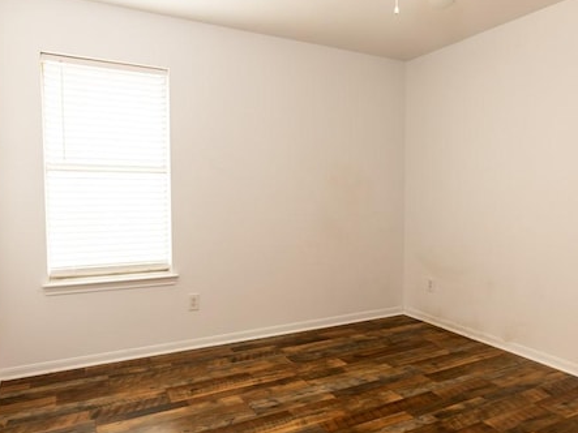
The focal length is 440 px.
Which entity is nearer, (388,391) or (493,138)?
(388,391)

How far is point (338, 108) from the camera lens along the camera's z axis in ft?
13.4

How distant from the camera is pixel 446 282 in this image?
4.06 m

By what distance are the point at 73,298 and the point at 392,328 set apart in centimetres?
271

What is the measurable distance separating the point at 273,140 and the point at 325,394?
2.11 meters

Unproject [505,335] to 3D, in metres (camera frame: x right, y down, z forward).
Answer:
(1.76, 0.97, 3.51)

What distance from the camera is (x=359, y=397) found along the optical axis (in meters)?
2.67

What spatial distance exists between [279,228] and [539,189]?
6.82 ft

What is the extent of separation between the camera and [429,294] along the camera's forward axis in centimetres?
425

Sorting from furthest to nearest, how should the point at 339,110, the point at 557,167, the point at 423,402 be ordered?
the point at 339,110, the point at 557,167, the point at 423,402

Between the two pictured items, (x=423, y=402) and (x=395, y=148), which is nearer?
(x=423, y=402)

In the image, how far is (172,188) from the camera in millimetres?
3398

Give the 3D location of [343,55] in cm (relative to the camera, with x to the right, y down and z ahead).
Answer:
(52, -151, 409)

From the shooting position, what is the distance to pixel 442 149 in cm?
408

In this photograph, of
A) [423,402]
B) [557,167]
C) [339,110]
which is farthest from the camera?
[339,110]

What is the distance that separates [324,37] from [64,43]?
2016mm

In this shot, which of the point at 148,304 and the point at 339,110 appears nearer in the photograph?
the point at 148,304

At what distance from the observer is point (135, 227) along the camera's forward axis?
3350mm

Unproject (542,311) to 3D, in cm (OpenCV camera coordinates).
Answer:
(190, 71, 324)

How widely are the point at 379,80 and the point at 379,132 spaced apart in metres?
0.51

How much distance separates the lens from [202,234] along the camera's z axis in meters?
3.54

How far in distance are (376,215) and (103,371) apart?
2.74 meters

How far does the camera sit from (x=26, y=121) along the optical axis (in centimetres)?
295
